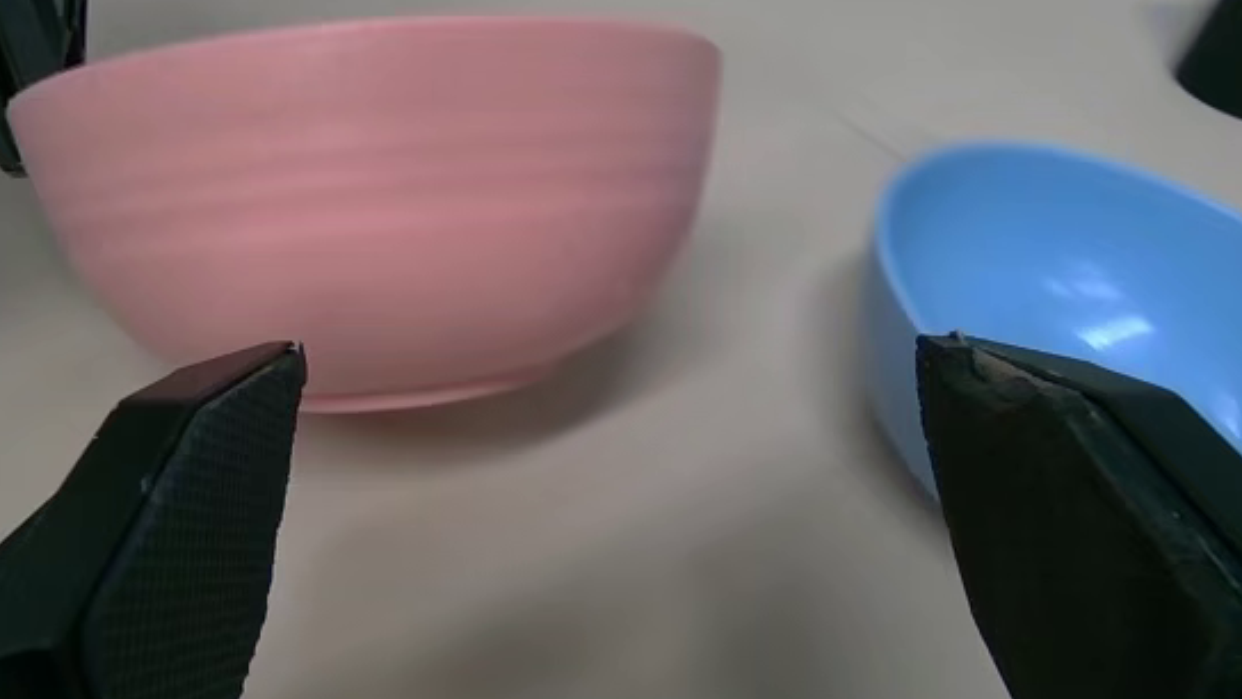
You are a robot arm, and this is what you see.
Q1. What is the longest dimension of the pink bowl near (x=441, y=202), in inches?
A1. around 4.7 inches

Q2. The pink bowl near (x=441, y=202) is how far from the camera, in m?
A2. Around 0.140 metres.

